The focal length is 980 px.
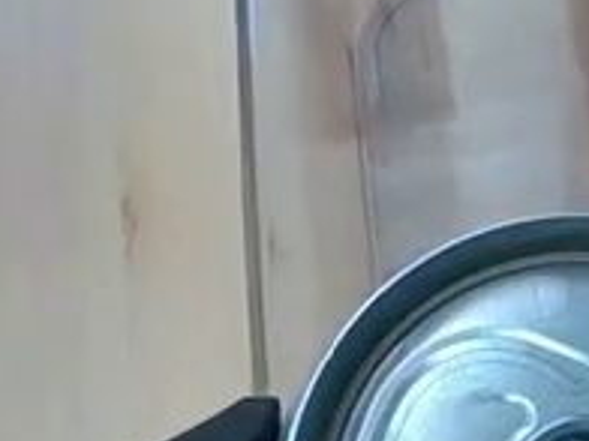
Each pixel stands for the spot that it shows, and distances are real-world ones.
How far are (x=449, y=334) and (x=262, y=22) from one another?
0.200 metres

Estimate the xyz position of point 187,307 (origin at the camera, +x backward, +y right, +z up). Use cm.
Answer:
(-25.5, -2.6, -2.2)

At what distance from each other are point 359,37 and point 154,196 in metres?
0.070

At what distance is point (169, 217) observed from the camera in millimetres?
265

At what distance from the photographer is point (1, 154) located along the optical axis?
11.13 inches

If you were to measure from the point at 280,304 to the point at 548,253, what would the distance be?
0.158m

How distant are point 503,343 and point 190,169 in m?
0.184

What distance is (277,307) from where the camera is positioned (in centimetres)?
25.0

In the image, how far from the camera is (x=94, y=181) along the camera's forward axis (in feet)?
0.898

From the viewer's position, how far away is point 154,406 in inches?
9.73

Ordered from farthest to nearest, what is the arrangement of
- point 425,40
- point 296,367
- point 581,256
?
point 425,40
point 296,367
point 581,256

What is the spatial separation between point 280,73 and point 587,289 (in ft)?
0.622

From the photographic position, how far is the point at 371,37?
0.273 meters

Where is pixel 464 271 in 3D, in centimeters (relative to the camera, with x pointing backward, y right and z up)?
(-9.6, 1.7, -0.5)

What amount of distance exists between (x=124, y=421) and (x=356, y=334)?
0.164 meters

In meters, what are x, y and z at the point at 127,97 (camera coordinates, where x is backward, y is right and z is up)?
(-0.281, -0.043, 0.033)

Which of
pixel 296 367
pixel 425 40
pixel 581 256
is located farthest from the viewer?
pixel 425 40

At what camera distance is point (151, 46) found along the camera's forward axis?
28.6cm

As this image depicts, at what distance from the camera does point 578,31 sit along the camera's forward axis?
26.0 cm

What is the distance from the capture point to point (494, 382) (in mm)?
92

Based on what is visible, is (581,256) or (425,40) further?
(425,40)

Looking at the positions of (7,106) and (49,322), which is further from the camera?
(7,106)
